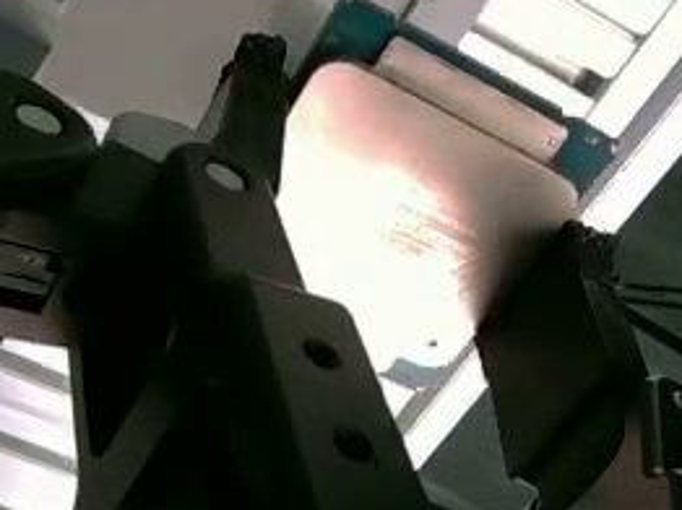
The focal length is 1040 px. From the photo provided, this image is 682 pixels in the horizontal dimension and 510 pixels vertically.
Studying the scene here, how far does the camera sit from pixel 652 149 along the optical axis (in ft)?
1.126

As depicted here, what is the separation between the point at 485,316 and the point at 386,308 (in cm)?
1.5

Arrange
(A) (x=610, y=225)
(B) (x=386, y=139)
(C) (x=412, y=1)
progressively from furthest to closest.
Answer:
(A) (x=610, y=225) > (C) (x=412, y=1) > (B) (x=386, y=139)

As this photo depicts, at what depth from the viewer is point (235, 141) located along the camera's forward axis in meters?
0.126

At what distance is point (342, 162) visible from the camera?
5.63 inches

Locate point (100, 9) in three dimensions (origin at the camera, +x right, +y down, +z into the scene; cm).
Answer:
(-7.2, -7.4, 30.9)

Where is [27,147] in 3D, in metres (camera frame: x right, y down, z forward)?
(-0.031, -0.011, 0.101)

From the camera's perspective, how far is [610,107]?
0.336 metres

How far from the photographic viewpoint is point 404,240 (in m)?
0.150

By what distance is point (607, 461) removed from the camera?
11.9cm

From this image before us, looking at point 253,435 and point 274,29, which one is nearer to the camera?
point 253,435

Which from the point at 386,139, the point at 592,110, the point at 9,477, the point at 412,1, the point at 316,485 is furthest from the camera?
the point at 9,477

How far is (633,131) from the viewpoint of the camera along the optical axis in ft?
1.119

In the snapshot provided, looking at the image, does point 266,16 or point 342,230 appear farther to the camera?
point 266,16

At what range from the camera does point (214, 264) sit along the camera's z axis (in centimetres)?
9.4

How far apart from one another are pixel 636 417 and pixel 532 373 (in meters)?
0.025

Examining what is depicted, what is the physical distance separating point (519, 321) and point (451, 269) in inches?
0.49

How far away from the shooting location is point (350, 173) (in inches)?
5.66

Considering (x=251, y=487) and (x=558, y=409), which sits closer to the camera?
(x=251, y=487)

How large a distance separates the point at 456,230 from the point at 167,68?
0.192m

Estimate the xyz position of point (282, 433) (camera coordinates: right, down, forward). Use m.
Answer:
(-0.004, 0.013, 0.077)

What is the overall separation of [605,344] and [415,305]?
0.034 metres

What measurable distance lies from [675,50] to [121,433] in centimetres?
27.1
